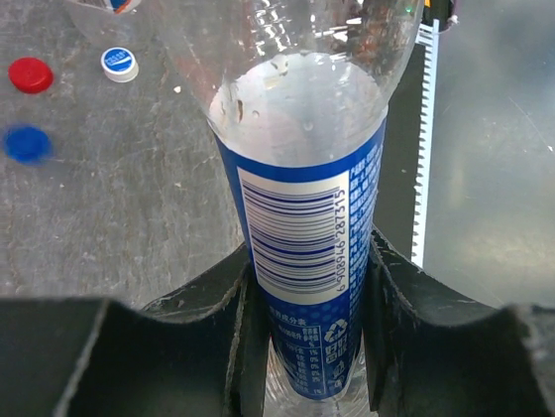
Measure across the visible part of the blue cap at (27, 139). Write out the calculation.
Physical size: about 3.5 cm
Edges: (27, 125), (27, 164)
Apparent size = 164 - 125 = 39 px
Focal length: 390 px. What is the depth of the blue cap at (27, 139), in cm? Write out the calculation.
Distance = focal length * physical size / apparent size = 390 * 3.5 / 39 = 35.0 cm
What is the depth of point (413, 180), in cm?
42.4
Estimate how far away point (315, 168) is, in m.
0.071
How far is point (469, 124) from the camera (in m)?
0.466
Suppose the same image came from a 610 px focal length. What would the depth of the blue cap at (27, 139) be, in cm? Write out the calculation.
Distance = focal length * physical size / apparent size = 610 * 3.5 / 39 = 54.7 cm
